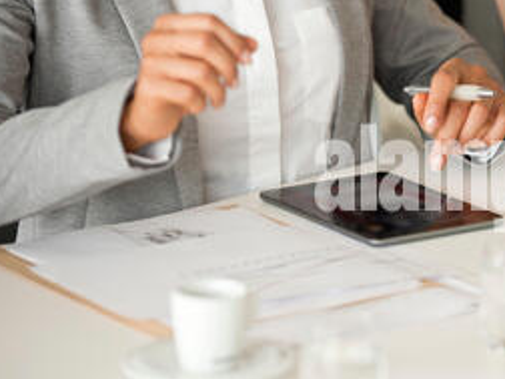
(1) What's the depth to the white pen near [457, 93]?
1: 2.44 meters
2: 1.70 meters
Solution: 2
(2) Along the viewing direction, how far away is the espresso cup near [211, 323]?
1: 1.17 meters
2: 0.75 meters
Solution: 1
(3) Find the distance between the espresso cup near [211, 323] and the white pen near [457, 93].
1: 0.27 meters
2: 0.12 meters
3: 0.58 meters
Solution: 3
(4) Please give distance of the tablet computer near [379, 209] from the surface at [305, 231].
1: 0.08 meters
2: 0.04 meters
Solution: 1
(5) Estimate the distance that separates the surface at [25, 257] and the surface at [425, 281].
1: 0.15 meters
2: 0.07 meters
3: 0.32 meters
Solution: 3
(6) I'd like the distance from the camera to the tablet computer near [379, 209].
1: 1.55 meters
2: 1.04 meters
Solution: 1
